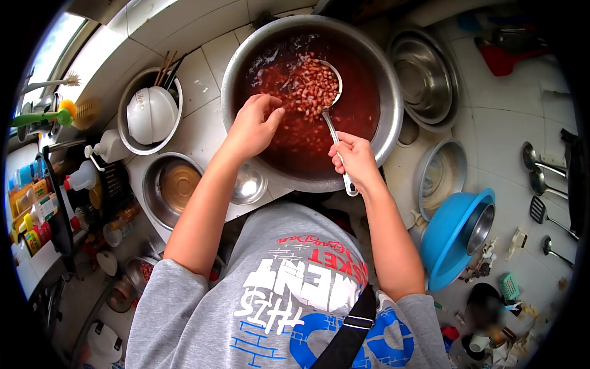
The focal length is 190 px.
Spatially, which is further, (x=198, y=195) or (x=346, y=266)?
(x=346, y=266)

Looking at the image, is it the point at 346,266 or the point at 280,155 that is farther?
the point at 280,155

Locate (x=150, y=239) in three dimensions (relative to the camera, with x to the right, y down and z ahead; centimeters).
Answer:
(-53.8, 19.1, 53.5)

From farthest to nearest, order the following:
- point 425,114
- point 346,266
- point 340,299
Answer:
point 425,114
point 346,266
point 340,299

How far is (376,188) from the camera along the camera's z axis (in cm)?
31.9

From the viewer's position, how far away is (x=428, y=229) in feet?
1.70

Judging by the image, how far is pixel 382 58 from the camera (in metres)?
0.34

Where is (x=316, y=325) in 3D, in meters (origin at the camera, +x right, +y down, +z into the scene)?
(0.025, 0.166, 0.184)

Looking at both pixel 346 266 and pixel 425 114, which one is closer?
pixel 346 266

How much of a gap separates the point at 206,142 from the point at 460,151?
85.3 cm

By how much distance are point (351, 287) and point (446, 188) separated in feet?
2.13

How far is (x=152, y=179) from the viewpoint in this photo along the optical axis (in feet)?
1.39

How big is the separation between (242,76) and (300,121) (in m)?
0.18

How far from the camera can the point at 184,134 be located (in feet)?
1.48

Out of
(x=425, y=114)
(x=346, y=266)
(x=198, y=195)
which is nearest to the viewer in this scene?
(x=198, y=195)

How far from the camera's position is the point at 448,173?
22.82 inches

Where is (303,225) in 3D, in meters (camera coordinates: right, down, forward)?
(0.020, 0.090, 0.448)

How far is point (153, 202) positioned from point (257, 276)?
41.9 centimetres

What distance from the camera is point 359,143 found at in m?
0.34

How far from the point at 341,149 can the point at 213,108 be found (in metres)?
0.36

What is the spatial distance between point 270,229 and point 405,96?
0.60 metres

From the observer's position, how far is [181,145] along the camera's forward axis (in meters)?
0.46

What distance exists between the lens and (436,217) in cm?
49.3
